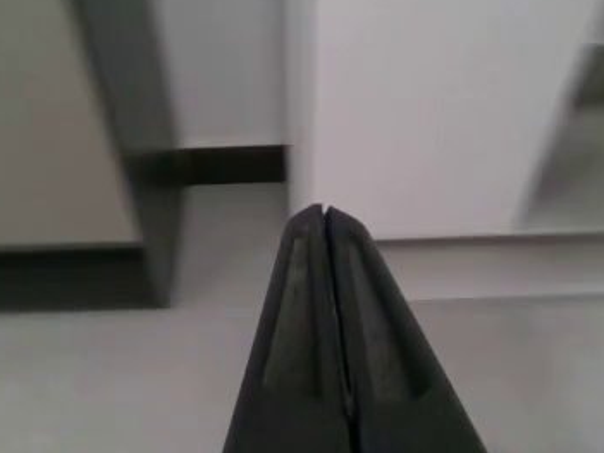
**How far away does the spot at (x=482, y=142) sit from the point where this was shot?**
Approximately 0.501 meters.

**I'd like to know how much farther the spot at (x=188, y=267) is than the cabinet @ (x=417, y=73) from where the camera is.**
The spot at (x=188, y=267) sits 0.256 meters further back.

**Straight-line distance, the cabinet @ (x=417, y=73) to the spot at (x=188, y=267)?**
Best guess: 0.387 meters.

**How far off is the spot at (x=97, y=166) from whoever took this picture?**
The depth is 0.502 meters.

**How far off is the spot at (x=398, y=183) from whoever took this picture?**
It's 0.533 meters away.

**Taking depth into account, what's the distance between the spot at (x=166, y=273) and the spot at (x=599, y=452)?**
Close to 0.500 meters.

